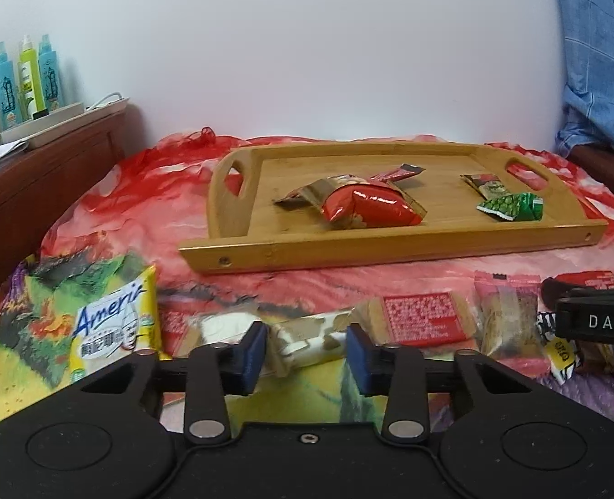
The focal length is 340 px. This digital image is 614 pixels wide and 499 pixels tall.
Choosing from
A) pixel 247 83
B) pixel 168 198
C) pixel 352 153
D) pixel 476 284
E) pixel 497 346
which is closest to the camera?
pixel 497 346

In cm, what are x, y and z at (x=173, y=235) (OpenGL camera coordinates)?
(-12.2, 1.3, -29.4)

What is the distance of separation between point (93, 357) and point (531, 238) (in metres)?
0.325

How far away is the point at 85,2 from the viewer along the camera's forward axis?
18.53 inches

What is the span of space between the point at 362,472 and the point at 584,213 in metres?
0.338

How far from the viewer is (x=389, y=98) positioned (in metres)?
0.609

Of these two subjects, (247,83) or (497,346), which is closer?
(497,346)

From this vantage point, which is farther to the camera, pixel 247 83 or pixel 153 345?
pixel 247 83

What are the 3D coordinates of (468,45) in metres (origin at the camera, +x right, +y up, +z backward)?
(0.324, 0.408, -0.535)

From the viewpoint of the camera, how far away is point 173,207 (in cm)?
34.1

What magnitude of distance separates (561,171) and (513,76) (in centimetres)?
23.4

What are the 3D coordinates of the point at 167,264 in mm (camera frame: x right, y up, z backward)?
(-111, -12, -256)

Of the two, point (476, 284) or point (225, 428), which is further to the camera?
point (476, 284)

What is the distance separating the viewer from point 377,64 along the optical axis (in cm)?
57.5

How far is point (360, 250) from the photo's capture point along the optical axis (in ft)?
0.759

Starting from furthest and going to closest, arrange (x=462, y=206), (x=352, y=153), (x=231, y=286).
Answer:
(x=352, y=153) > (x=462, y=206) > (x=231, y=286)

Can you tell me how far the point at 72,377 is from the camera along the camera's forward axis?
154mm

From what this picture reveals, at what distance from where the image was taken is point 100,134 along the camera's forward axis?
1.617 ft

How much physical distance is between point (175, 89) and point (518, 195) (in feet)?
2.093

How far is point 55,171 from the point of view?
38.4 cm

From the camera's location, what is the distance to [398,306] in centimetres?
19.4

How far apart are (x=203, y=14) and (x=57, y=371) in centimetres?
64.1

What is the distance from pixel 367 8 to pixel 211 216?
0.536 meters
